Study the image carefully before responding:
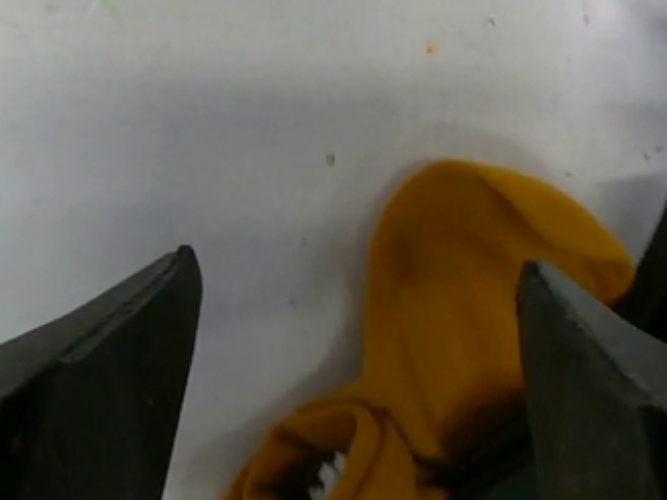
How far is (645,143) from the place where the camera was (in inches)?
10.35

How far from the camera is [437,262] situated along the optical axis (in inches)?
8.82

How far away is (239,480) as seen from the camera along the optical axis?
0.22 m

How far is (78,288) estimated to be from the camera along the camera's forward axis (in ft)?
0.65

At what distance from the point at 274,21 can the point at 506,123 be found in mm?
79

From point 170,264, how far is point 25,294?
0.07 m

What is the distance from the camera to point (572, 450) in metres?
0.11

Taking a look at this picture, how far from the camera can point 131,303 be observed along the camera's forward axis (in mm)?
117

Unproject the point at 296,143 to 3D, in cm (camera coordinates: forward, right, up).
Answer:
(21.3, -1.0, 2.8)

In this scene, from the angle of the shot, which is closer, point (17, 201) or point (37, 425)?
point (37, 425)

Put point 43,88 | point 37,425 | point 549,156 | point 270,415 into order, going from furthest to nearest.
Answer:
point 549,156, point 270,415, point 43,88, point 37,425

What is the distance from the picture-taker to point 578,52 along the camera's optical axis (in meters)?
0.24

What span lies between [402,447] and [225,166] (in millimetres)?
87

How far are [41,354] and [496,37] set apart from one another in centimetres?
17.4

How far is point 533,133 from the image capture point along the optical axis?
24.3 centimetres

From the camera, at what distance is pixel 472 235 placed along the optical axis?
0.22 m

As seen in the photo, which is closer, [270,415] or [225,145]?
[225,145]

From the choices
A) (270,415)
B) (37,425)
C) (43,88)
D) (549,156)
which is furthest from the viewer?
(549,156)

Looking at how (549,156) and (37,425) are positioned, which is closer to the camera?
(37,425)

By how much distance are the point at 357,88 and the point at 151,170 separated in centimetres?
5.9

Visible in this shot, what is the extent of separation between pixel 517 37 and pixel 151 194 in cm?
11.7

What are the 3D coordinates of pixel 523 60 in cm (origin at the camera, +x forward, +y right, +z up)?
(23.6, 5.8, 5.8)

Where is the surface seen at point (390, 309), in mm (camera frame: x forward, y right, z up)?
(224, 16, -16)
